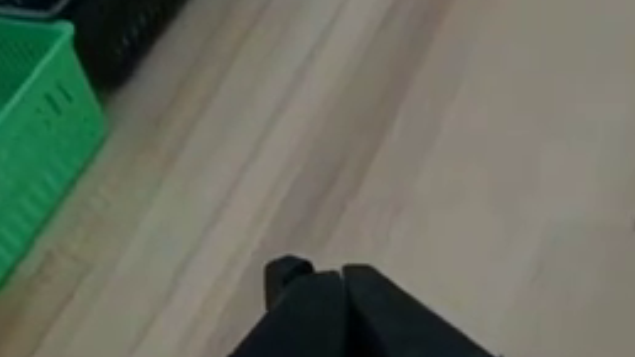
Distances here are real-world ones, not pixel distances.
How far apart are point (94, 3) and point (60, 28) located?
0.090ft

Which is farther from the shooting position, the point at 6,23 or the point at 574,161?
the point at 6,23

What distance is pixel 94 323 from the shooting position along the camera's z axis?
27.9 centimetres

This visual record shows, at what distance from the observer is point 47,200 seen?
0.33 m

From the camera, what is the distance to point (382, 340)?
0.268 feet

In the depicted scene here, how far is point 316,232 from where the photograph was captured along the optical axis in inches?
10.80

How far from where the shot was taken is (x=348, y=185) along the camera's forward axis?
28.4 cm

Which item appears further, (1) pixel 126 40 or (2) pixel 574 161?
(1) pixel 126 40

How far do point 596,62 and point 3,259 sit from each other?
235 millimetres

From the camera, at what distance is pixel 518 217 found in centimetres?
25.5

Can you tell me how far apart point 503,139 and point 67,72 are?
173 mm

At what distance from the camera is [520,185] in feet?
0.86

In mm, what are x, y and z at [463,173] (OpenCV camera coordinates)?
(49, -2, 273)

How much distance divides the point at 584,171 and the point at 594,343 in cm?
6.0

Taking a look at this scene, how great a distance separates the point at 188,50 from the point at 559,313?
0.692ft

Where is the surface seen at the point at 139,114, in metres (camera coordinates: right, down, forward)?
(-0.079, -0.028, 0.347)

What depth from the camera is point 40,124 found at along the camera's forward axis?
1.024 ft

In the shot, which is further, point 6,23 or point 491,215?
point 6,23

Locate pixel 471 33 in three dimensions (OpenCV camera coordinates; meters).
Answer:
(0.060, -0.057, 0.315)

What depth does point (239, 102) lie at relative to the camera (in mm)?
330

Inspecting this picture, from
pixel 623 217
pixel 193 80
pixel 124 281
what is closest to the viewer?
pixel 623 217

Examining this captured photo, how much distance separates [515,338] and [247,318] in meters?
0.09

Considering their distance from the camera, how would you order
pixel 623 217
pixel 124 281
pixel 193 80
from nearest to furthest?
pixel 623 217 → pixel 124 281 → pixel 193 80
